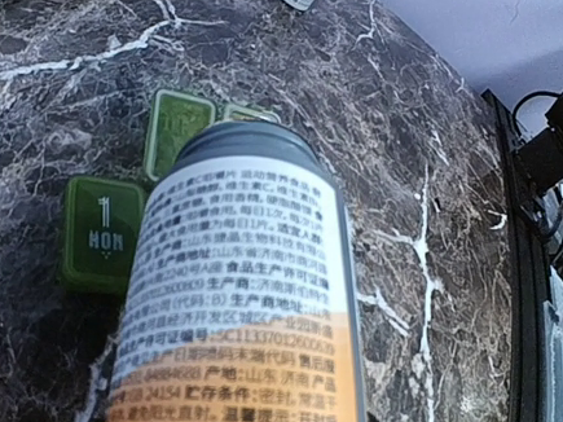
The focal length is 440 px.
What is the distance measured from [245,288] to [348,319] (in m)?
0.02

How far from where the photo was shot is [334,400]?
6.7cm

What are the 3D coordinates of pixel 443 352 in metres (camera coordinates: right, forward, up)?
(0.097, 0.244, -0.083)

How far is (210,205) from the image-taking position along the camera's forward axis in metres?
0.09

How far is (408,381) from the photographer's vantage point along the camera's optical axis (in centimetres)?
21.5

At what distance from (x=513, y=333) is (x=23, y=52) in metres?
0.37

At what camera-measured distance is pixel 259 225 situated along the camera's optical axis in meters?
0.08

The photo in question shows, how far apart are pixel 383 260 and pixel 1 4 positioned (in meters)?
0.26

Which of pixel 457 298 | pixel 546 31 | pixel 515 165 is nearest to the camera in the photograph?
pixel 457 298

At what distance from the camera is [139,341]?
0.237 ft

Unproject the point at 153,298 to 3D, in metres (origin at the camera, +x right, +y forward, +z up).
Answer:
(-0.023, 0.077, -0.016)

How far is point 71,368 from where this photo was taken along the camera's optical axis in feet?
0.42

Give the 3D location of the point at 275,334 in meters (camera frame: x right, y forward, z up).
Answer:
(-0.001, 0.069, -0.020)

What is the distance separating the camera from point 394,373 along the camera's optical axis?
212 mm

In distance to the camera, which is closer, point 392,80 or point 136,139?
point 136,139

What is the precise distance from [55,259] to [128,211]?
0.03 m

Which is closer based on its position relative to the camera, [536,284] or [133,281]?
[133,281]

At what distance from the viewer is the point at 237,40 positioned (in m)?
0.29

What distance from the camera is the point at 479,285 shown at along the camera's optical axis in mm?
309

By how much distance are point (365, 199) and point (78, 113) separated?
175 millimetres

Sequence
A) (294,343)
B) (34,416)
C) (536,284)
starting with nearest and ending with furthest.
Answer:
(294,343) → (34,416) → (536,284)

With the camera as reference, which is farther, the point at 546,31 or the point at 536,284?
the point at 546,31
